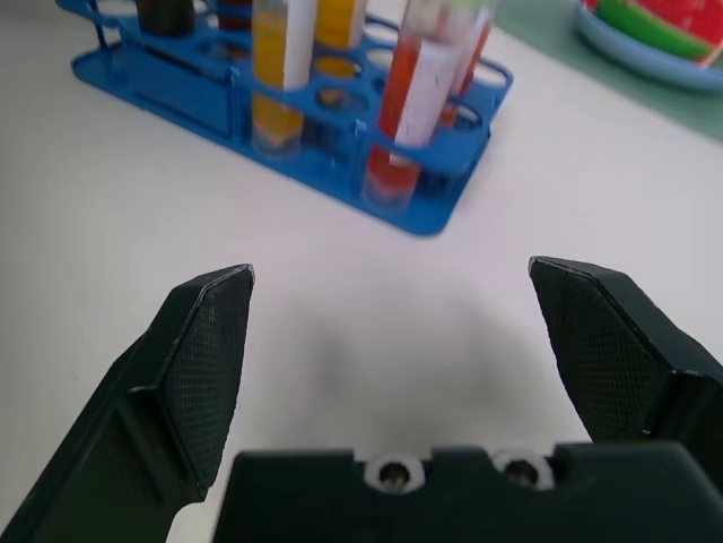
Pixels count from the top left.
Along the camera's viewing axis, pixel (372, 225) is 223 mm out.
From the viewpoint of this photo, pixel (664, 72) is 395 mm away.
Measured point to point, pixel (372, 225) and pixel (664, 72) are 354 mm apart.
Measured point to point, pixel (308, 442) and pixel (194, 52) are 197 mm apart.
The distance separating pixel (645, 69) and pixel (646, 60) is roughly 11 mm.
The z-distance from the camera to pixel (346, 239) is 214 mm.
